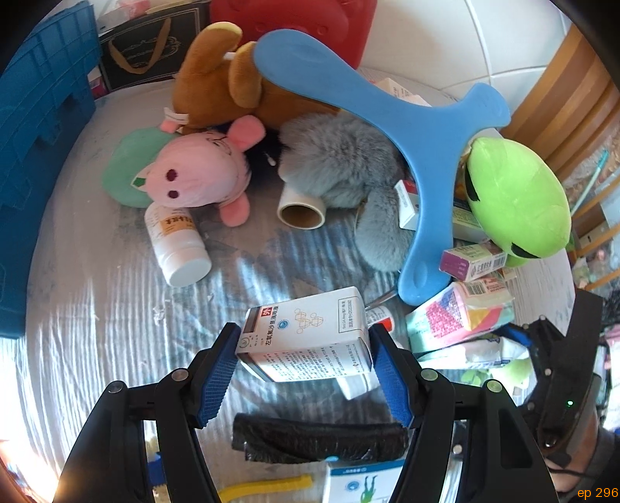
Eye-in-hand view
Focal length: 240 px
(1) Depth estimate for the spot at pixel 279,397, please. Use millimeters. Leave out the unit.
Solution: 184
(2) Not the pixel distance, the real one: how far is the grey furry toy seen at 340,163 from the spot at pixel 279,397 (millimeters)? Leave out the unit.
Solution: 202
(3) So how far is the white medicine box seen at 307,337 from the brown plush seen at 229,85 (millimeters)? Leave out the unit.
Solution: 188
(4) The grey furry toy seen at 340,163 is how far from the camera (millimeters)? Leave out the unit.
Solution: 174
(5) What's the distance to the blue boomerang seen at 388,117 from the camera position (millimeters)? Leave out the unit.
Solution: 143
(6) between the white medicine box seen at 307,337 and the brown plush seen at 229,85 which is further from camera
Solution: brown plush
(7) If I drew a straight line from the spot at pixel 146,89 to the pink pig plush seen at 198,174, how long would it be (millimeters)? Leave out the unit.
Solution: 455
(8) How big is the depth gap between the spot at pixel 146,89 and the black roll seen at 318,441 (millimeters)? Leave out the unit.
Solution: 173
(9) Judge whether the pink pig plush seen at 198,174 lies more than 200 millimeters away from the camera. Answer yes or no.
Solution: No
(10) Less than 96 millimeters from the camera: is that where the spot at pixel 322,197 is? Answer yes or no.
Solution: No
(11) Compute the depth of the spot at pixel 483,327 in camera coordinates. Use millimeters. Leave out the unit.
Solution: 143
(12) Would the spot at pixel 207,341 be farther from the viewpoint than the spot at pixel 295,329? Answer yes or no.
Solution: Yes
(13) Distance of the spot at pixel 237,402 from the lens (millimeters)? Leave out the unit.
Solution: 177
